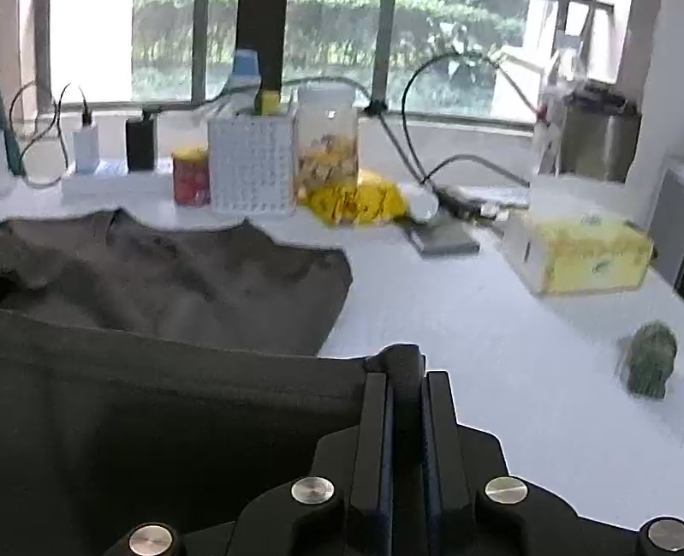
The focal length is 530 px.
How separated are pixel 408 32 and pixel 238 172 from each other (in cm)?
175.9

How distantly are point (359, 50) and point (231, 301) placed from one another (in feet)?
6.222

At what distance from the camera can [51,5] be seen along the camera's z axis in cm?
182.5

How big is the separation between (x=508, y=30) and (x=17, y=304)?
221.1 cm

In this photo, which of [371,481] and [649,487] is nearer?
[371,481]

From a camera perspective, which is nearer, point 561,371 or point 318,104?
point 561,371

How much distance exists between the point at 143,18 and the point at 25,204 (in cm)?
170.0

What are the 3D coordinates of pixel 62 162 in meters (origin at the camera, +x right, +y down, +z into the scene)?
(-0.410, -0.159, 0.678)

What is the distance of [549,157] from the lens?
1.731ft

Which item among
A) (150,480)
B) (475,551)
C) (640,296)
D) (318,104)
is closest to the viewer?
(475,551)

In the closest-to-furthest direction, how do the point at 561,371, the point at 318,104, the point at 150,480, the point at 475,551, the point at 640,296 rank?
the point at 475,551 < the point at 150,480 < the point at 561,371 < the point at 640,296 < the point at 318,104

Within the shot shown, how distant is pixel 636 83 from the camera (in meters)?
1.904

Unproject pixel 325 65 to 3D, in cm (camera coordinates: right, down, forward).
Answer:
(-8.2, -88.0, 207.5)

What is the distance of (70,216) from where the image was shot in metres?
0.578

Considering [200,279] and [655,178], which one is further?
[655,178]

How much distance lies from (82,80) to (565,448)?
2375 mm

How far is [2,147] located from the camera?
0.635 meters

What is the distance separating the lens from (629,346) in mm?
378

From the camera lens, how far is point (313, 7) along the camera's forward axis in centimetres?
194.3

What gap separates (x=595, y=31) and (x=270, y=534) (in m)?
2.518

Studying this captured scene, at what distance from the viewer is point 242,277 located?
1.493 ft

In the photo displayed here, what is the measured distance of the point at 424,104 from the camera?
87.58 inches

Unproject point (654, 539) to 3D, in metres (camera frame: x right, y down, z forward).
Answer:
(0.046, 0.041, 0.063)
